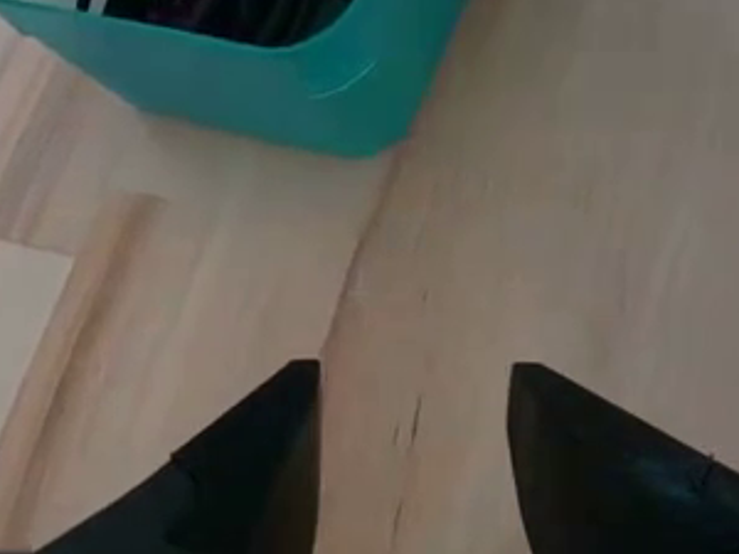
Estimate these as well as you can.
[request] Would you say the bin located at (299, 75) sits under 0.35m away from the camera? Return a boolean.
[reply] true
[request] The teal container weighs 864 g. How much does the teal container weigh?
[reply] The teal container weighs 864 g.
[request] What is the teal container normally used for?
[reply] holding or storing things
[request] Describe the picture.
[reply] Two dark gripper fingers reach over a pale wooden surface, with part of a teal plastic container holding dark contents at the top.
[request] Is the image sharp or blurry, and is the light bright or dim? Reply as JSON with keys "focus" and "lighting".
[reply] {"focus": "blurry", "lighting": "dim"}
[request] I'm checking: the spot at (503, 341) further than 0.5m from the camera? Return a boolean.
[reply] false
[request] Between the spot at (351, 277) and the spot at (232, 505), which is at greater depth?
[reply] the spot at (351, 277)
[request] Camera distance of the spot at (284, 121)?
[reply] approximately 0.225m
